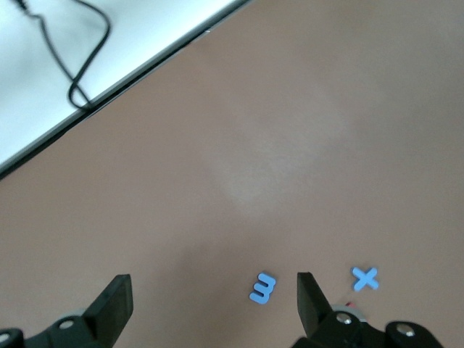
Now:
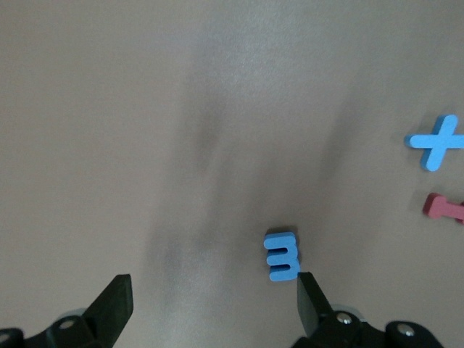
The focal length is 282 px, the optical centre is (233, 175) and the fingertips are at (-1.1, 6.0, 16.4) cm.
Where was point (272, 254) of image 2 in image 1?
[259, 283]
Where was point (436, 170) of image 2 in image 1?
[357, 291]
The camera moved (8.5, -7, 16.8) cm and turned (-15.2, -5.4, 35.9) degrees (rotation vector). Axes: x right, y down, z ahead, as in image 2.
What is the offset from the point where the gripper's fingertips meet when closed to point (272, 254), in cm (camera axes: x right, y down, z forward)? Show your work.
Match in image 1: (259, 283)
Lens distortion: small
Without the rotation = (259, 283) rotated by (15.2, 5.4, -35.9) degrees = (317, 167)
Disparity in y = 167 - 254 = -87 px
Pixels from centre = 167 - 175 = -8 px
Depth = (focal length · move down - pixels from centre · move ahead) / disparity = (282 · (-7) - (-8) · 16.8) / (-87) = (-1974 - (-134.4)) / (-87) = -1839.6 / (-87) = 21.1 cm
Right of the camera = (x - centre x) · depth / focal length = (272 - 233) · 21.1 / 282 = 2.9 cm
Down from the camera = (y - centre y) · depth / focal length = (254 - 175) · 21.1 / 282 = 5.9 cm
Offset = (right, down, depth) - fingertips = (2.9, 5.9, 21.1) - (-1.1, 6.0, 16.4) = (4.0, -0.1, 4.7) cm
Between the fingers? no
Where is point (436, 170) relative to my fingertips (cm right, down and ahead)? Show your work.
Match in image 1: (357, 291)
Lens distortion: small
Without the rotation = (357, 291) rotated by (15.2, 5.4, -35.9) degrees = (407, 117)
Disparity in y = 117 - 170 = -53 px
Pixels from centre = 117 - 175 = -58 px
Depth = (focal length · move down - pixels from centre · move ahead) / disparity = (282 · (-7) - (-58) · 16.8) / (-53) = (-1974 - (-974.4)) / (-53) = -999.6 / (-53) = 18.9 cm
Right of the camera ≈ 13.9 cm
Down from the camera ≈ -0.4 cm
Offset = (right, down, depth) - fingertips = (13.9, -0.4, 18.9) - (-1.1, 6.0, 16.4) = (15.0, -6.4, 2.5) cm
Between the fingers? no
